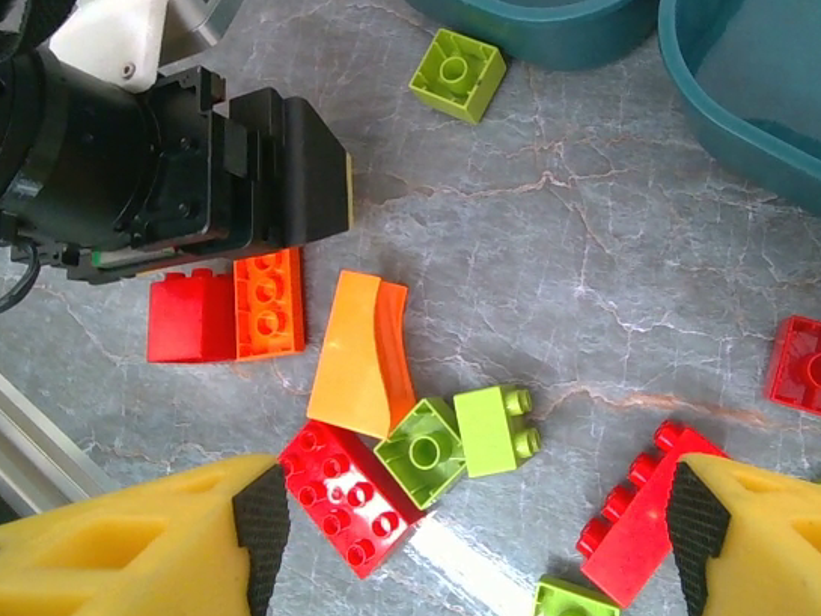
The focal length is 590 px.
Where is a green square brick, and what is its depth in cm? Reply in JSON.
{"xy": [419, 452], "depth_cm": 24.0}
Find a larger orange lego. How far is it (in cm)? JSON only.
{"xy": [363, 393], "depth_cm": 23.9}
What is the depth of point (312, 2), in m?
0.324
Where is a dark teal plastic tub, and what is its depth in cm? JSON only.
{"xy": [805, 12], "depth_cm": 24.5}
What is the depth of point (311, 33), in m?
0.321
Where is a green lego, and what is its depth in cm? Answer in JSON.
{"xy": [457, 80], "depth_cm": 26.5}
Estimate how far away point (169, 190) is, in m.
0.193
